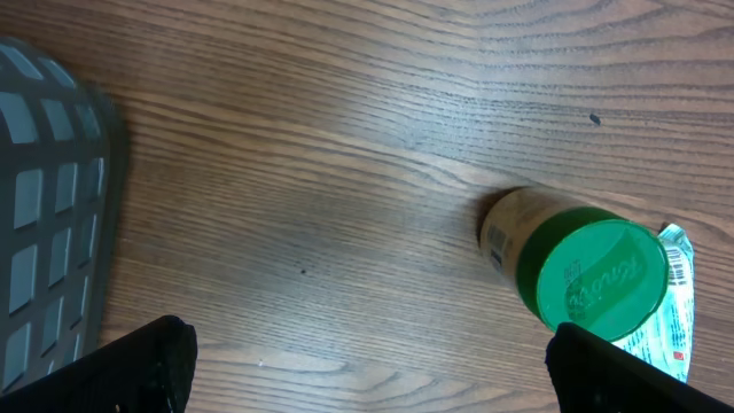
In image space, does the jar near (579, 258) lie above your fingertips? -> Yes.
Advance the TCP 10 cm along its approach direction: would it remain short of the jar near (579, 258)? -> No.
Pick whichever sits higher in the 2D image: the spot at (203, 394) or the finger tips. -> The finger tips.
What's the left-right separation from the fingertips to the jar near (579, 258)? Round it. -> Right by 10 cm.
